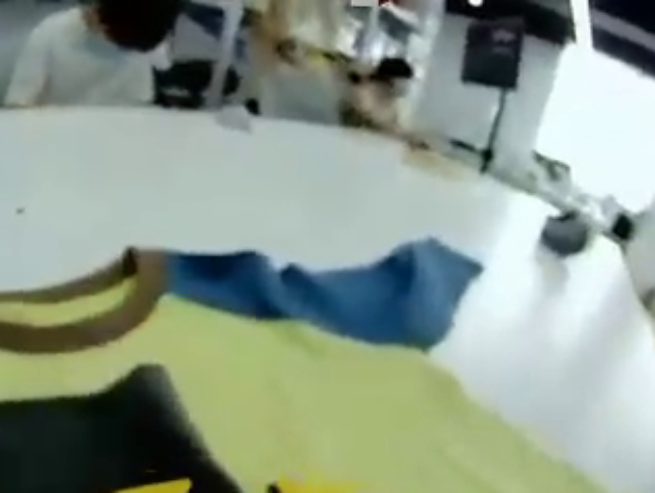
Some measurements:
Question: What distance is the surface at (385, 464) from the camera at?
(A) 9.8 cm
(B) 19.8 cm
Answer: B

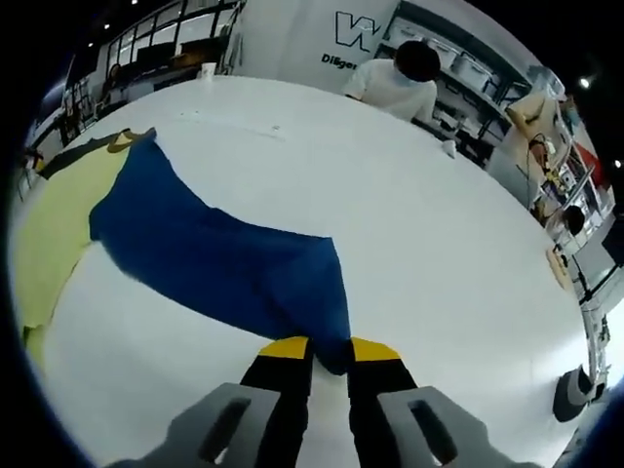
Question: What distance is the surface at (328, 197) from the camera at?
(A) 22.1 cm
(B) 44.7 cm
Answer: A

